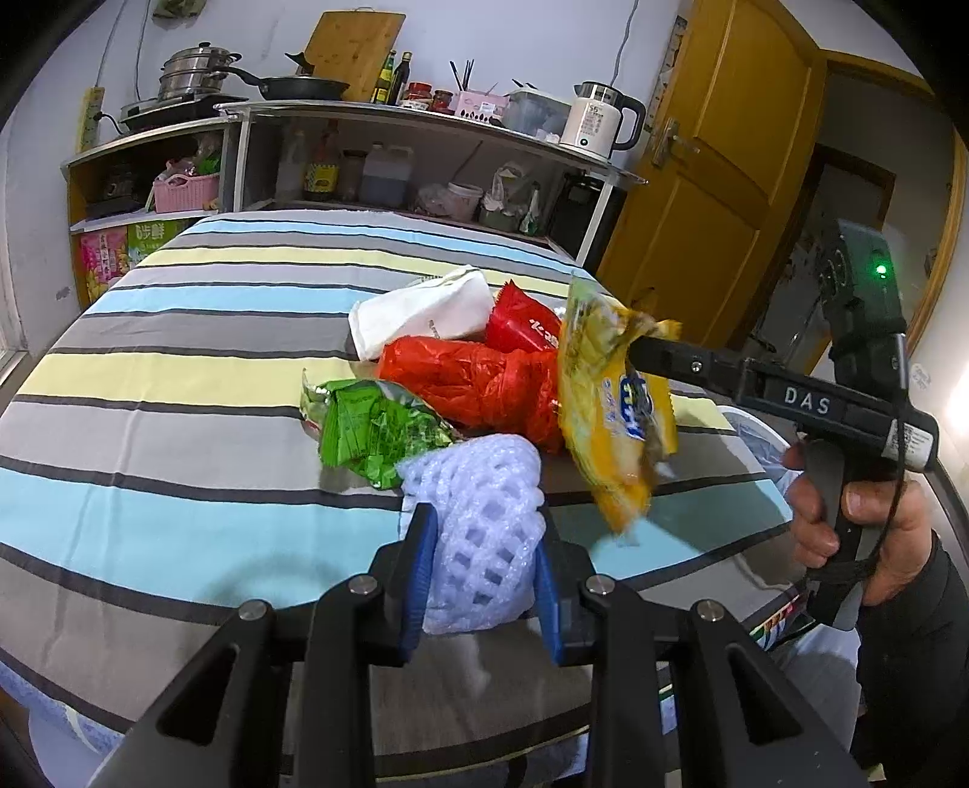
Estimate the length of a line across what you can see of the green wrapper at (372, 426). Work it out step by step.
Actual size ≈ 4.3 cm
Opposite edges: (353, 473), (392, 382)
Size in the image = √((392 − 353)² + (473 − 382)²) = 99 px
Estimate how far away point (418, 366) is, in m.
0.176
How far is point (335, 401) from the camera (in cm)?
13.4
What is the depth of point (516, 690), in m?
0.098
